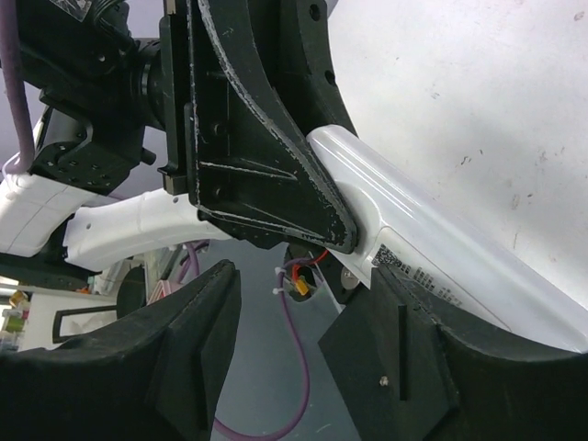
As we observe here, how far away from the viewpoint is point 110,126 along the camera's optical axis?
263mm

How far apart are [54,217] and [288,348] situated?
286mm

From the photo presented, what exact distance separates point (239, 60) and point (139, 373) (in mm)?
130

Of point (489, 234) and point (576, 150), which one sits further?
point (489, 234)

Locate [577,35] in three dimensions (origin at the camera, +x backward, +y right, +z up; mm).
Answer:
(-281, 209, 137)

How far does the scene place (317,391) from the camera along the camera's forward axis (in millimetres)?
423

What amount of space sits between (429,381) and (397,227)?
2.78 inches

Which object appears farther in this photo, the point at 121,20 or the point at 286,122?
the point at 121,20

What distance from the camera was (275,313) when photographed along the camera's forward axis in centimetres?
52.3

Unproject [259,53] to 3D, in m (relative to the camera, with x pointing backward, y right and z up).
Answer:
(-0.176, -0.015, 0.074)

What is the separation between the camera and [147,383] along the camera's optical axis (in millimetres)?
69

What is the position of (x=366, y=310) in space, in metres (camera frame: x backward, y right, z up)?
(-0.390, 0.071, -0.089)

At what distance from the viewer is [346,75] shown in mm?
516

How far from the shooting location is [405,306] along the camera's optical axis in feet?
0.32

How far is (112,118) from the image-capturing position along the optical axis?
0.864ft

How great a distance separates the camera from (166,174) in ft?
0.64

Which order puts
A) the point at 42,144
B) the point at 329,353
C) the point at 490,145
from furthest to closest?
the point at 329,353, the point at 490,145, the point at 42,144

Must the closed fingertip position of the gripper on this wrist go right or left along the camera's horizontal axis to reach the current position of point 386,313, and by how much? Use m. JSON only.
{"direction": "right", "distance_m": 0.024}

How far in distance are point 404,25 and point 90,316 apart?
232.3 cm

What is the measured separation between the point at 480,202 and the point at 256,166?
21.7 centimetres

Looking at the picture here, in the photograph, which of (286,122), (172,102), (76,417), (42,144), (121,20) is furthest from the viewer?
(42,144)

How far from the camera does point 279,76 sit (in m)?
0.19

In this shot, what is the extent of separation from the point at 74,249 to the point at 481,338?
1.521 feet

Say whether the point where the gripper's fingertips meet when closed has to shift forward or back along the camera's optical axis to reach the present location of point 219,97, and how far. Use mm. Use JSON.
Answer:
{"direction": "forward", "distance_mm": 28}

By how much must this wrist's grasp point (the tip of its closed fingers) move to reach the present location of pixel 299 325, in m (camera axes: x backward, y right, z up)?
(-0.326, 0.003, -0.107)

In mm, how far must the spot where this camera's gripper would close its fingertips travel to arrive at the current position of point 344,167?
43

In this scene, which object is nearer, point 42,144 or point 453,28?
point 42,144
